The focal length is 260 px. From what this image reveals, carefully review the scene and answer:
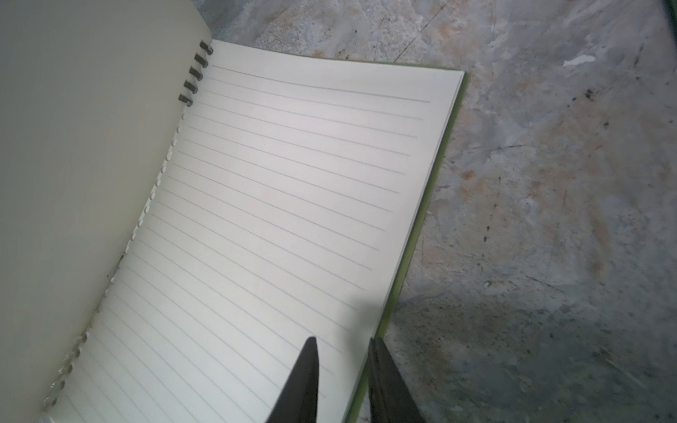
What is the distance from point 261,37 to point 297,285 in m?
0.171

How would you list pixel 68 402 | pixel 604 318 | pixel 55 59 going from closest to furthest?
1. pixel 604 318
2. pixel 55 59
3. pixel 68 402

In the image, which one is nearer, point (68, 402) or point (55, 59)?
point (55, 59)

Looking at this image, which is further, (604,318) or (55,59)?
(55,59)

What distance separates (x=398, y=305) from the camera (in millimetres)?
118

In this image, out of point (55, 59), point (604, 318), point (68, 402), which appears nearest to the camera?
point (604, 318)

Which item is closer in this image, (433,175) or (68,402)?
(433,175)

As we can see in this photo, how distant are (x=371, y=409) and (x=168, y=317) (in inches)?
5.15

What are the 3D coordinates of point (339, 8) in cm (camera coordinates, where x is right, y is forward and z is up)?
(0.1, 17.0, 12.7)

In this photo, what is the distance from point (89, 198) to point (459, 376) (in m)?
0.210

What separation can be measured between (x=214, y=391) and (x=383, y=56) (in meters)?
0.195

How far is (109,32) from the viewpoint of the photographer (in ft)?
0.433

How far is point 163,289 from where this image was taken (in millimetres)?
160

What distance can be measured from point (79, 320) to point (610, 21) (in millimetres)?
328

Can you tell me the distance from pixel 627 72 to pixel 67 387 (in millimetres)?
345

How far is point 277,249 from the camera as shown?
14.1 centimetres

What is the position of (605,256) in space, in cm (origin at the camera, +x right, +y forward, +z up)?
(10.1, 9.7, -1.6)

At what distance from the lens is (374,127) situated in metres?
0.138

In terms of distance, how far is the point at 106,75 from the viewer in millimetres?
137

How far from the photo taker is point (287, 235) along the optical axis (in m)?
0.141

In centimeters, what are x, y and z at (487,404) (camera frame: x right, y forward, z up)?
(5.7, 10.0, -7.0)

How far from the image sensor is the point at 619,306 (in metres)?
0.093

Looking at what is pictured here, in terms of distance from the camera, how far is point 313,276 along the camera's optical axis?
0.131 metres
